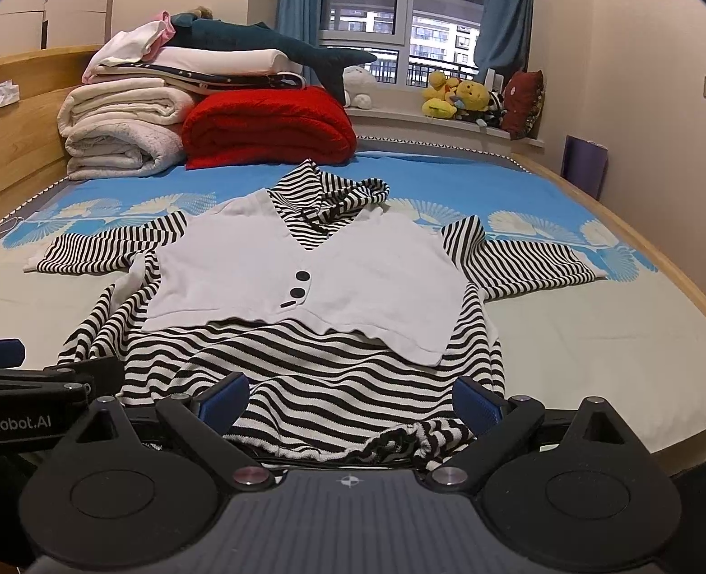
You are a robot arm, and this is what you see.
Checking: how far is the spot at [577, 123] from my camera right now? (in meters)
1.27
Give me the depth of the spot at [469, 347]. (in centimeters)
37
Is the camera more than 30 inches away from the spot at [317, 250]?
No
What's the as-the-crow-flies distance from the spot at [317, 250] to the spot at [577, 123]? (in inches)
62
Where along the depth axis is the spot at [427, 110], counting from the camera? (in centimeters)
140
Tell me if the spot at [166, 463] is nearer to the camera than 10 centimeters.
Yes
